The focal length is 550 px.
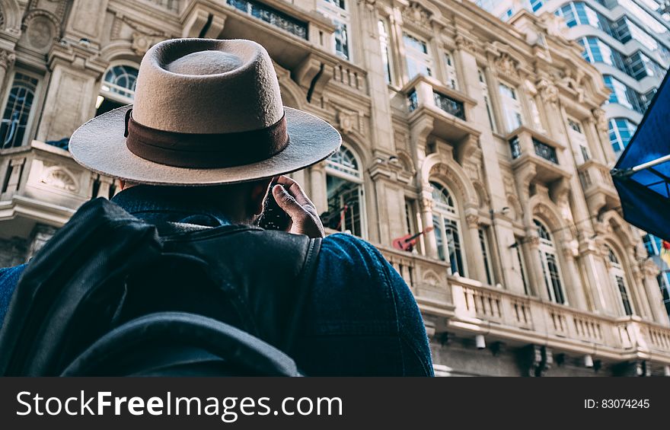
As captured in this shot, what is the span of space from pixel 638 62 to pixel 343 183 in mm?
29504

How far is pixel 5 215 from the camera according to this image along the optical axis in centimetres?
711

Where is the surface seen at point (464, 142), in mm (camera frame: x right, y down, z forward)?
(3427, -1909, 14555)

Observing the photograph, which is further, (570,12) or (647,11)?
(647,11)

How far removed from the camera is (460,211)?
14164 millimetres

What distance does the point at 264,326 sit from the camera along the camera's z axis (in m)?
1.03

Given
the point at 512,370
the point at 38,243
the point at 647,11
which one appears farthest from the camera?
the point at 647,11

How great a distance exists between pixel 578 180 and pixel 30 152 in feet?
51.6

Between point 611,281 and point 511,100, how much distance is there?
6.52 m

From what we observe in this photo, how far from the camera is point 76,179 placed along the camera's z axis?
7.86m

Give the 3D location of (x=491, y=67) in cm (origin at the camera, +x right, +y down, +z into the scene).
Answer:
(507, -479, 1788)

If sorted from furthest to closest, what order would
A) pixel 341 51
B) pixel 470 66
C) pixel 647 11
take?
pixel 647 11, pixel 470 66, pixel 341 51

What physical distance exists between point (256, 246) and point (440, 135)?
13938mm

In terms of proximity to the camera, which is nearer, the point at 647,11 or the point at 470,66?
the point at 470,66

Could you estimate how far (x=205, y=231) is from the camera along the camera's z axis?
3.54 ft

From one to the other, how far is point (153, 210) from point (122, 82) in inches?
393

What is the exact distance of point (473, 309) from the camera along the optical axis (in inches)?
441

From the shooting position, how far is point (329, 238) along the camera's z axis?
4.03 feet

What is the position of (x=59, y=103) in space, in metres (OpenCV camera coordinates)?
(-4.39, -1.78, 8.79)

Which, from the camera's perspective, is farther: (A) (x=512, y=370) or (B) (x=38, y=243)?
(A) (x=512, y=370)

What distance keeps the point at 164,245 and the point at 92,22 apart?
409 inches

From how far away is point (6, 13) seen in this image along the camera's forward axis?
9305 millimetres

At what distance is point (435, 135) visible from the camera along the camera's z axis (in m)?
14.5
